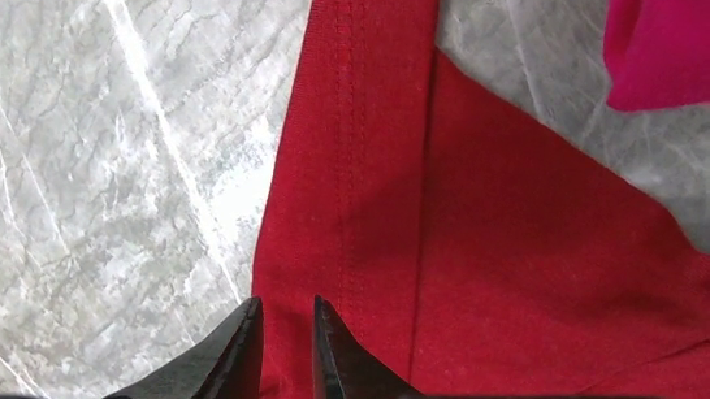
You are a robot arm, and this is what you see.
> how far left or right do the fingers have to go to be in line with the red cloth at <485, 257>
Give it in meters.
0.059 meters right
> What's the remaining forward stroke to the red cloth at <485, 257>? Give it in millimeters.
14 millimeters
